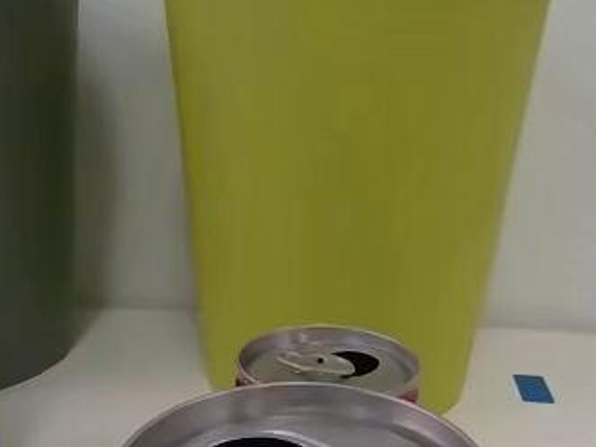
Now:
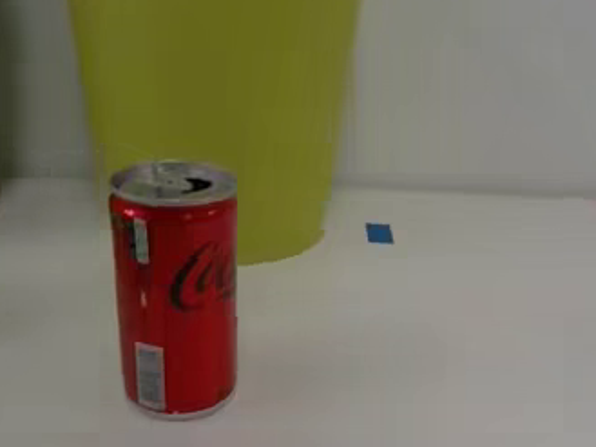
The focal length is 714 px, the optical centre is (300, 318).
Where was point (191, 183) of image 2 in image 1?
[349, 362]
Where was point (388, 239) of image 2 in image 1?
[546, 398]
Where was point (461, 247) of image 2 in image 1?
out of view
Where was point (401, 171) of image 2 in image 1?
[545, 307]
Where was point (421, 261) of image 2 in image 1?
[595, 429]
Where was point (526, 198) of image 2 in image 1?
out of view
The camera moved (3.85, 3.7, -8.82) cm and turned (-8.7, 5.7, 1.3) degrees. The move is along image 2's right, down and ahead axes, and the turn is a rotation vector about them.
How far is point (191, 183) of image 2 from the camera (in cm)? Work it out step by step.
Match in image 1: (349, 362)
Lens distortion: small
With the camera's turn undone = (349, 362) rotated by (8.7, -5.7, -1.3) degrees = (278, 253)
Shift in x = 278 - 191 = 87 px
Pixels from centre = 278 - 300 = -22 px
Depth = (focal length · move right - pixels from centre · move ahead) / shift = (714 · 3.85 - (-22) · (-8.82)) / 87 = (2748.9 - 194.04) / 87 = 2554.86 / 87 = 29.4 cm
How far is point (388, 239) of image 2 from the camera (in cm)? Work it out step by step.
Match in image 1: (546, 398)
Lens distortion: small
With the camera's turn undone = (546, 398) rotated by (8.7, -5.7, -1.3) degrees = (468, 284)
Shift in x = 468 - 388 = 80 px
Pixels from centre = 468 - 300 = 168 px
Depth = (focal length · move right - pixels from centre · move ahead) / shift = (714 · 3.85 - 168 · (-8.82)) / 80 = (2748.9 - (-1481.76)) / 80 = 4230.66 / 80 = 52.9 cm
